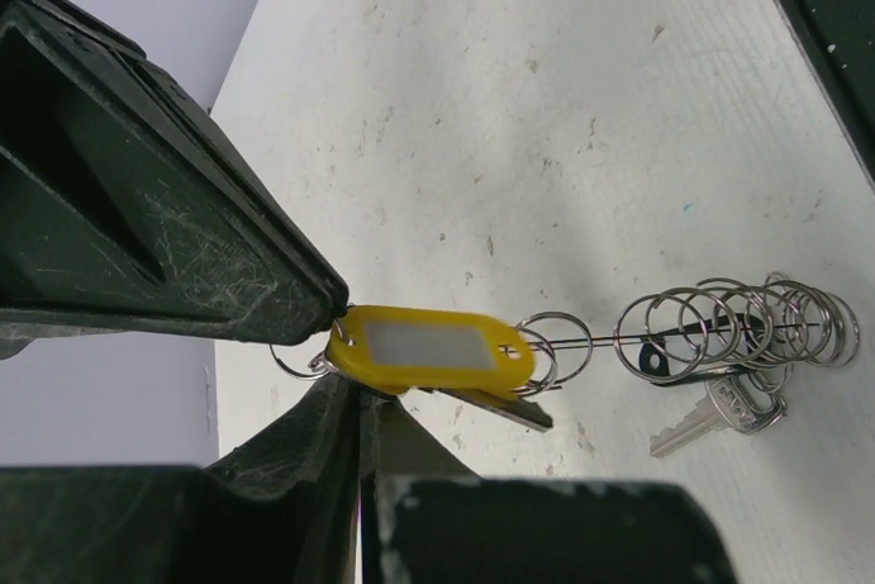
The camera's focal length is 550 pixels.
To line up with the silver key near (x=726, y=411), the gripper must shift right.
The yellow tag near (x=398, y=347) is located 4 cm from the end effector's fingertips.
